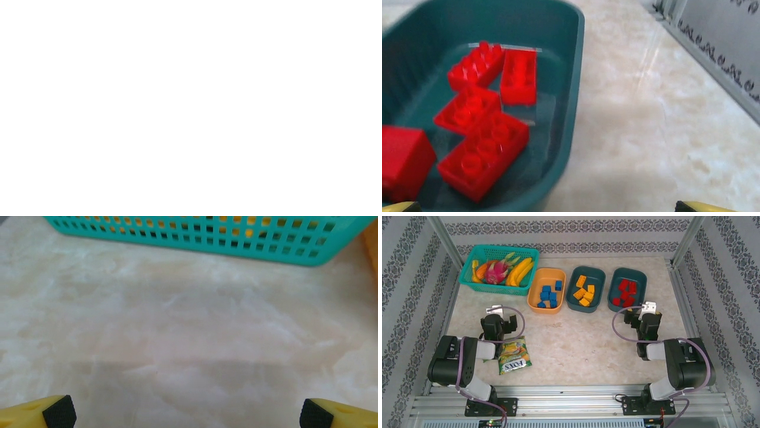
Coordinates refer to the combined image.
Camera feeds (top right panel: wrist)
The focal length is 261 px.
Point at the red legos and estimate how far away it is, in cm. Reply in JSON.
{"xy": [479, 134], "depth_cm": 19.5}
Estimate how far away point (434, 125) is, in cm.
22.8
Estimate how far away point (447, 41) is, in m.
0.29
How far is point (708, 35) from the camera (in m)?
0.40
